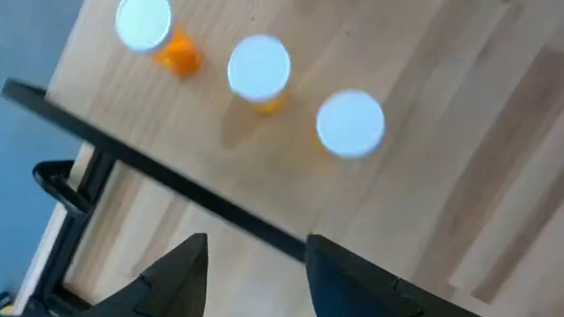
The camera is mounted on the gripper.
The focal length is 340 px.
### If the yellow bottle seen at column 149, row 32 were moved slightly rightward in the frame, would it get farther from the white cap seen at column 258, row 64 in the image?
no

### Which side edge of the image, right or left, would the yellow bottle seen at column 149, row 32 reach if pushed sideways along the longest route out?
right

